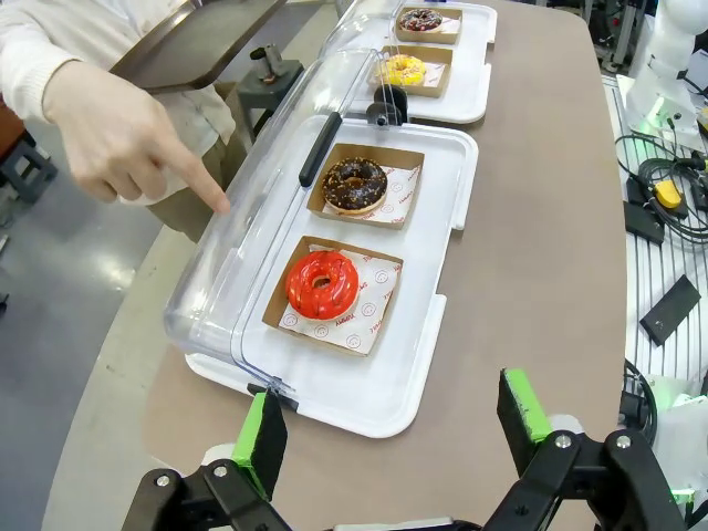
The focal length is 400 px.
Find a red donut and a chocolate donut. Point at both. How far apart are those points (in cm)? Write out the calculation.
Red donut: at (322, 282), depth ≈ 50.7 cm
Chocolate donut: at (355, 185), depth ≈ 55.6 cm
Offset in the image plane ≈ 14.2 cm
Depth offset = 55.6 − 50.7 = 4.9 cm
Total distance = √(offset in the image plane² + depth offset²) = √(14.2² + 4.9²) = 15.0 cm
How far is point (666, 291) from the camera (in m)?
0.57
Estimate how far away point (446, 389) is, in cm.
43.8
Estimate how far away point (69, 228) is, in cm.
193.4
